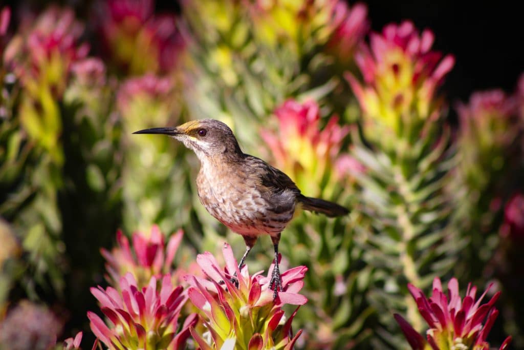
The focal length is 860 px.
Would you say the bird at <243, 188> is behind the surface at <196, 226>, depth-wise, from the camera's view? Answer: Nope
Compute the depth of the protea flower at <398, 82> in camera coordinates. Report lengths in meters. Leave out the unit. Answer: 0.644
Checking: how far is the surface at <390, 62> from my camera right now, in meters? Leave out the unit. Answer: 0.642
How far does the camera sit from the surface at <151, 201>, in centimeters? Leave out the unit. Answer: 67.8
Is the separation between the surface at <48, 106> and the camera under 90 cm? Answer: Yep
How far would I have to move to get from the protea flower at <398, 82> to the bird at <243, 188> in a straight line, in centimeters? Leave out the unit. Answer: 16.9
